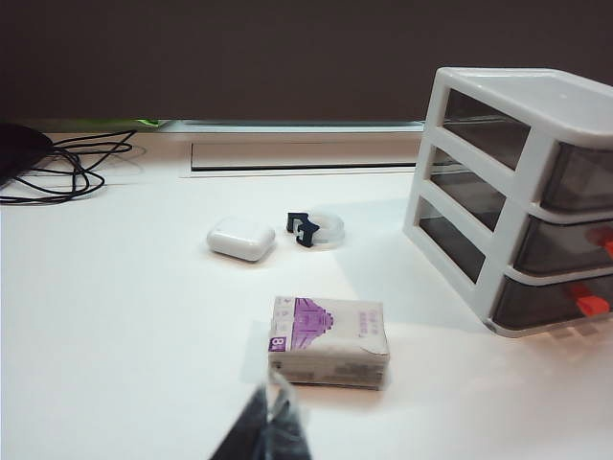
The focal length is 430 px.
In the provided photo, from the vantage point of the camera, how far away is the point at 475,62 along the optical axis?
0.668 m

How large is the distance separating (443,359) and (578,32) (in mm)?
624

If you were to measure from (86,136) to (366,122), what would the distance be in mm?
418

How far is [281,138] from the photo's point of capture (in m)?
0.652

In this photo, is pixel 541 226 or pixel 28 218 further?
pixel 28 218

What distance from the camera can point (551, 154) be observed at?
10.27 inches

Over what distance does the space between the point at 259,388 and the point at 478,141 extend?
0.235 m

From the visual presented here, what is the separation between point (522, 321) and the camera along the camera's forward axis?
32.9cm

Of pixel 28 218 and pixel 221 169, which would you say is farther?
pixel 221 169

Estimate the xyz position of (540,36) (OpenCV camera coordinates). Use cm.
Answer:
(34.3, -29.5, 66.3)

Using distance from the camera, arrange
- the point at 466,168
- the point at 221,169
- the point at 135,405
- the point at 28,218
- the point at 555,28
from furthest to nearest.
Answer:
the point at 555,28 → the point at 221,169 → the point at 28,218 → the point at 466,168 → the point at 135,405

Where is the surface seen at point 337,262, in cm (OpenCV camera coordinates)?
(2.1, 2.8, 39.4)

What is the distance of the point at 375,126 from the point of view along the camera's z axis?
2.401ft

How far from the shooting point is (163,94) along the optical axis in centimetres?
60.9

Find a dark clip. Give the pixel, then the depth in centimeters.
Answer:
(315, 229), 40.6 centimeters

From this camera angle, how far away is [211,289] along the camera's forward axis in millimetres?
348

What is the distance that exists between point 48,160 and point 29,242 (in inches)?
7.10

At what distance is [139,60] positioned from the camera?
579 millimetres
